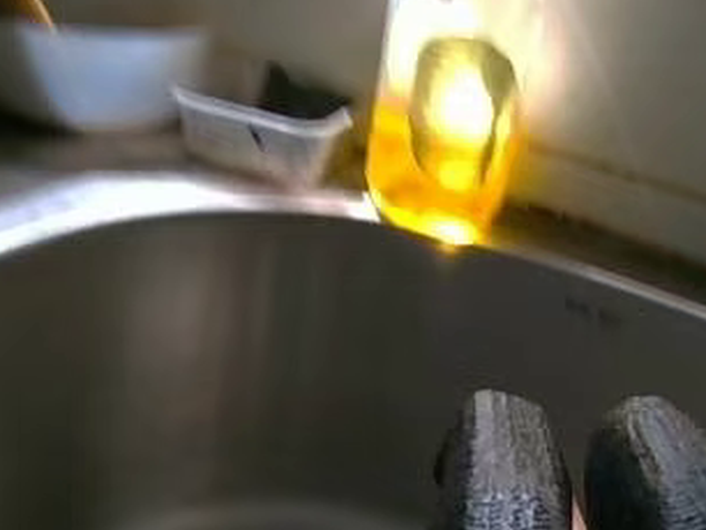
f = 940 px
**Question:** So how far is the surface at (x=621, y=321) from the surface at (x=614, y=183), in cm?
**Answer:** Around 8.3 centimeters, point to point.

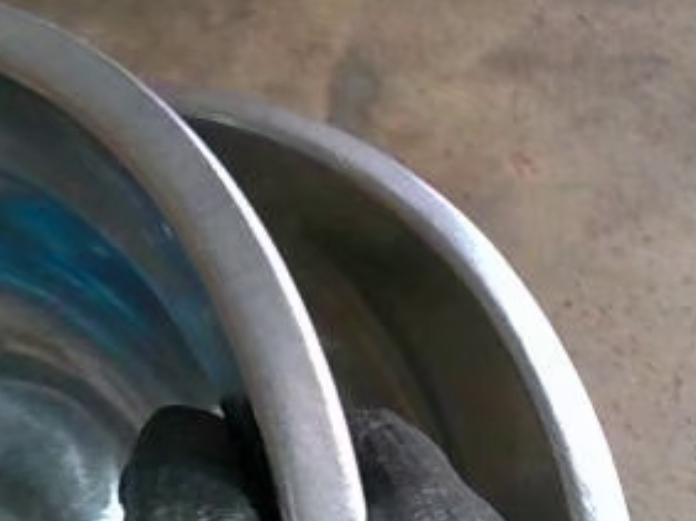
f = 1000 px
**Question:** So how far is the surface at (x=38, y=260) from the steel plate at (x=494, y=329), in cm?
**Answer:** Around 6.2 centimeters, point to point.

